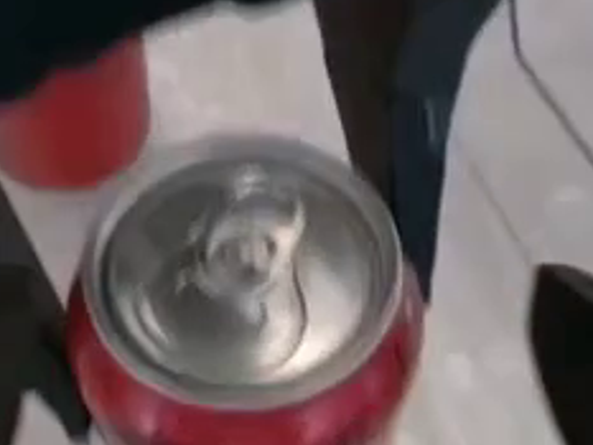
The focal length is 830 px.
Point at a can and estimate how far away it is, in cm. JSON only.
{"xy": [245, 311], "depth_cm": 13.8}
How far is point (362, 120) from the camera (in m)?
0.179
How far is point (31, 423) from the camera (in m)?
0.267
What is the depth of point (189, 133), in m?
0.333
